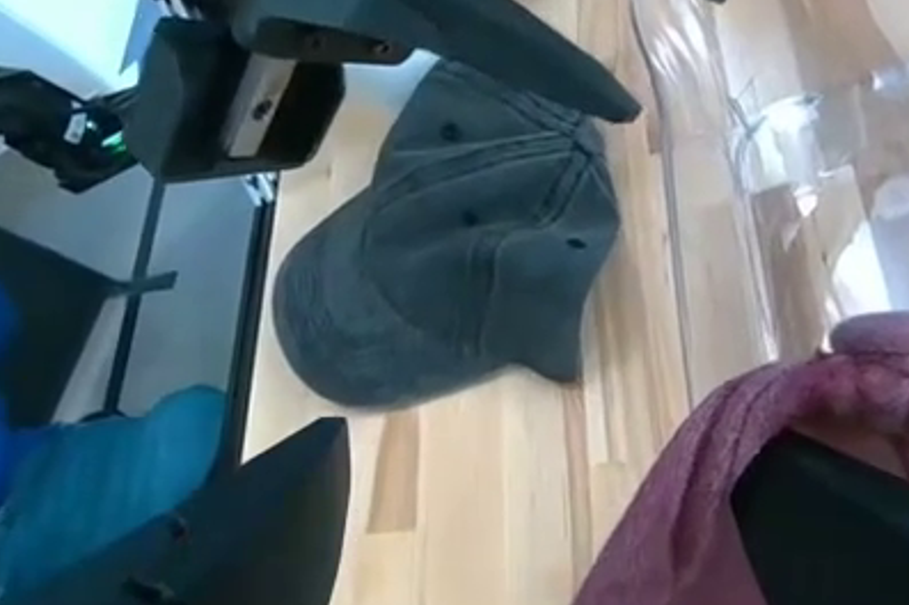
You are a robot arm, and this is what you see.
the grey hat forward separation from the gripper tips along the approach axis (centimeters) = 24.7
the grey hat L/R of the jaws = left
